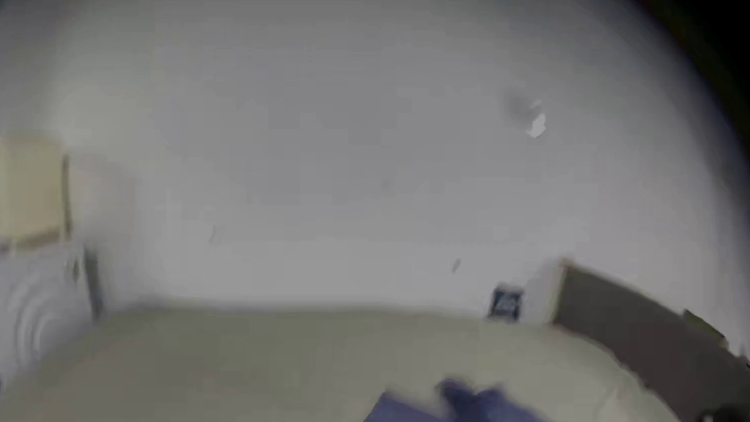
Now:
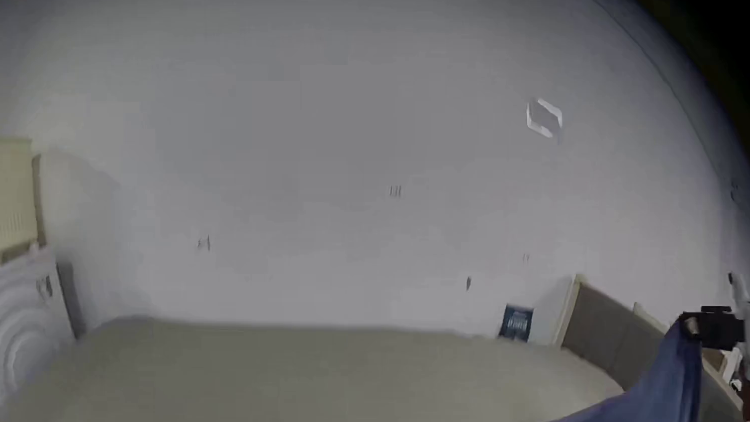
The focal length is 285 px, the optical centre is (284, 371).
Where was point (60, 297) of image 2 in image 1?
[84, 279]
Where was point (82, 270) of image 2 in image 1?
[105, 258]
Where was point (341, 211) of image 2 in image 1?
[336, 203]
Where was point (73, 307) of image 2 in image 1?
[94, 292]
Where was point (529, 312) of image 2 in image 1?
[517, 295]
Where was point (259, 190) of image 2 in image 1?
[265, 186]
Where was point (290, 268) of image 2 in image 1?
[292, 254]
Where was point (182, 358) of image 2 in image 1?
[196, 324]
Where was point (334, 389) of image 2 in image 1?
[328, 342]
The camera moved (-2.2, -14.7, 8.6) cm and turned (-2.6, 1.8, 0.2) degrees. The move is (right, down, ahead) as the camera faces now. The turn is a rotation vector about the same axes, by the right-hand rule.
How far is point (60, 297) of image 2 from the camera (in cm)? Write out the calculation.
Same point in image 1: (84, 279)
Lens distortion: too large to triangulate
Estimated depth ≈ 86.3 cm
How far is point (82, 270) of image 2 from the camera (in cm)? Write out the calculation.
Same point in image 1: (105, 258)
Lens distortion: too large to triangulate
Estimated depth ≈ 95.3 cm
